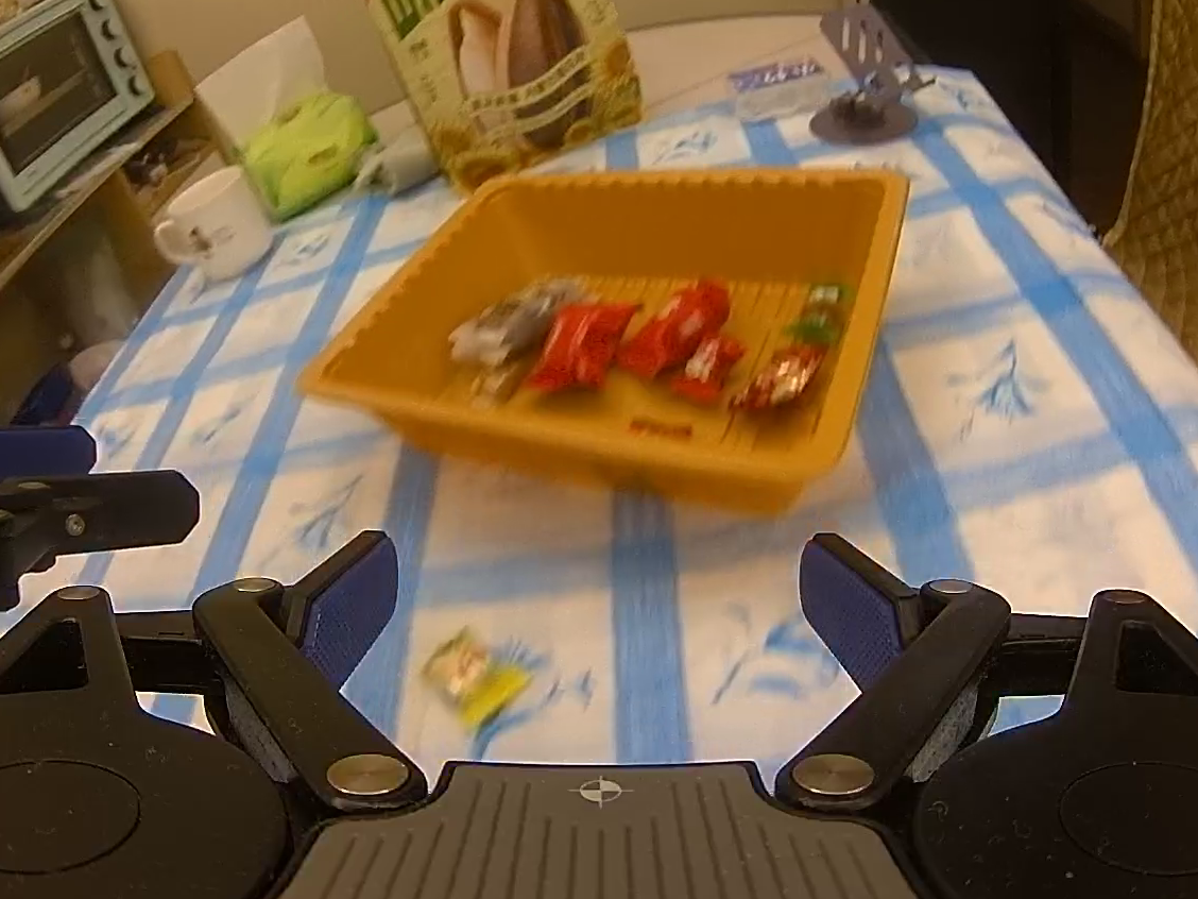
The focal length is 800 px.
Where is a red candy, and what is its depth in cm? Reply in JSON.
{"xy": [586, 332], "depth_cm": 41.3}
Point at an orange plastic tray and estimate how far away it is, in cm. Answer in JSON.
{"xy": [639, 236], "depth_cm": 47.5}
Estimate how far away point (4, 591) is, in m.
0.130
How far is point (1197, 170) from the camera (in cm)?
68.0
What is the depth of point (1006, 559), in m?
0.276
